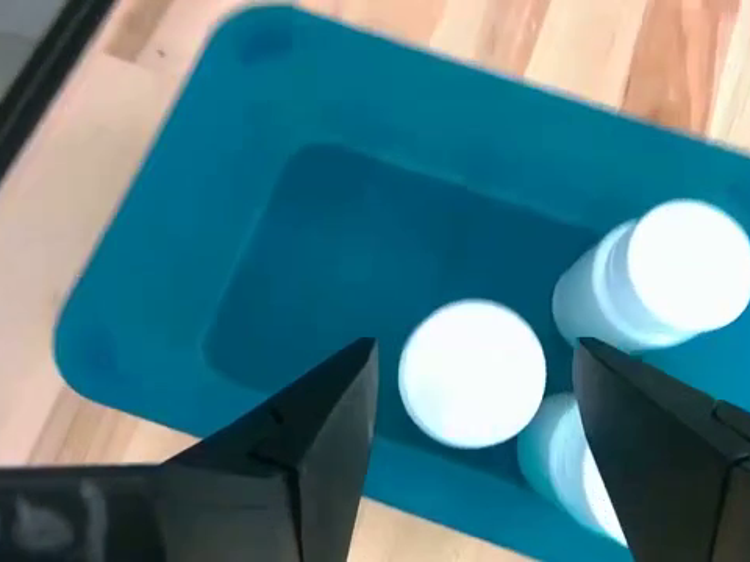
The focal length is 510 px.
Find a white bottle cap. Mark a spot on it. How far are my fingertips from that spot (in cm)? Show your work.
Where the fingertips would meet: pixel (487, 364), depth: about 10.9 cm
White bottle cap: pixel (474, 375), depth: about 12.7 cm
Forward = object depth - fingertip depth = 12.7 - 10.9 = 1.8 cm
Right of the fingertips: about -0.2 cm
Down from the fingertips: about 0.6 cm
Distance = sqrt(forward^2 + right^2 + down^2) = sqrt(1.8^2 + (-0.2)^2 + 0.6^2) = 1.9 cm
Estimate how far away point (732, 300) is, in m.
0.135
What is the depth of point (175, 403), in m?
0.145
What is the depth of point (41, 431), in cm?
18.8
